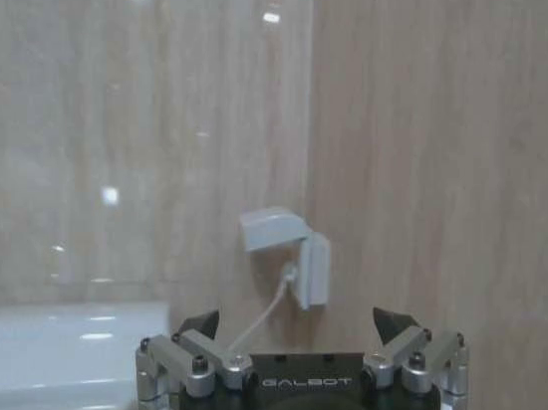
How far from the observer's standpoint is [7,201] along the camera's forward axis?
58.4 centimetres

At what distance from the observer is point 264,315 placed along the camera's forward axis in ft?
2.22

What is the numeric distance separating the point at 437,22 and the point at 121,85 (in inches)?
21.56

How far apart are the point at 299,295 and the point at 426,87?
335 millimetres

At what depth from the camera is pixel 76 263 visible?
605 mm

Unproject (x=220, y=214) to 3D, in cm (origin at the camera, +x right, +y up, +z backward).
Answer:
(-10.8, -1.5, -66.4)

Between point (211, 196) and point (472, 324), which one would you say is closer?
point (472, 324)

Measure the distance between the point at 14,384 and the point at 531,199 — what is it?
1.655 ft

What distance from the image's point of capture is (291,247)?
1.872 feet

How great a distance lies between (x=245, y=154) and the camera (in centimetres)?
67.7

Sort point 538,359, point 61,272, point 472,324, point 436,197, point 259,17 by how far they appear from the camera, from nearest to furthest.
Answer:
point 538,359 < point 472,324 < point 436,197 < point 61,272 < point 259,17

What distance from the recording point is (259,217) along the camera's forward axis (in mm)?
555

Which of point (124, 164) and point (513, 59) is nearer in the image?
point (513, 59)

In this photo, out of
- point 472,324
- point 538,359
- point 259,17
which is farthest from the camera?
point 259,17

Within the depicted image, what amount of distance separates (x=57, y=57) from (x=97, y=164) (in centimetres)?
15.8

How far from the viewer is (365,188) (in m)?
0.45

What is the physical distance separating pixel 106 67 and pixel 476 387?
67.8cm

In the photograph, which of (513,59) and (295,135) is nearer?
(513,59)

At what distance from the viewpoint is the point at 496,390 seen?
0.23 meters

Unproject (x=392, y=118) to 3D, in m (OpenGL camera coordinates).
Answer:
(0.144, 0.079, -0.392)

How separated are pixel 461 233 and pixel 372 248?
158 mm

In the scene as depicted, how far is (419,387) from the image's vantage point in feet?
0.39

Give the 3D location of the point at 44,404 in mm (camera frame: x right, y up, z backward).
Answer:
(-246, -161, -345)
